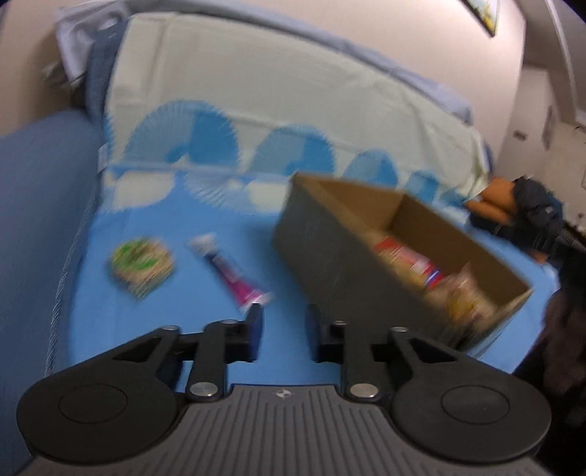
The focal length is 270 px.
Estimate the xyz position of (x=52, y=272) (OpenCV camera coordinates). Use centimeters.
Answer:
(-21.5, 2.6, 18.2)

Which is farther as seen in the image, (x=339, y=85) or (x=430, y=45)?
(x=430, y=45)

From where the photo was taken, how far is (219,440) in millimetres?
43

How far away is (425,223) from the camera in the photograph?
0.49 meters

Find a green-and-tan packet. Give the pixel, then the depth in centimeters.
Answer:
(141, 265), 30.2 centimeters

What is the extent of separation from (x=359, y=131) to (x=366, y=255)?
0.62 metres

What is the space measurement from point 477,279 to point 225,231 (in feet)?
1.49

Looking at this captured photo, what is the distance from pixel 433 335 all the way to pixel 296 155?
598mm

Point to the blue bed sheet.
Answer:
(164, 322)

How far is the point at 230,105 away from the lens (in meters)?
0.56

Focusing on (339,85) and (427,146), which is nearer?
(339,85)

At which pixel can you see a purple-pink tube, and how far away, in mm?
(230, 272), 364 mm

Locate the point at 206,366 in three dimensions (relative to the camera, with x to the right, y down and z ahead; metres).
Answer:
(-0.022, 0.035, 0.070)

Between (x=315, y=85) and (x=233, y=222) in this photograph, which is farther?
(x=315, y=85)

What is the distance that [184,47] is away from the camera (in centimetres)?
45.5

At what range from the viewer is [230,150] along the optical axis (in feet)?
1.98

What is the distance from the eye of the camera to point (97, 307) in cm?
25.8

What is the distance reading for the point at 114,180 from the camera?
0.49 meters

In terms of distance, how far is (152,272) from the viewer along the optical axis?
0.989ft

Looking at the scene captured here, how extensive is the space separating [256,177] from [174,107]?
26.4cm
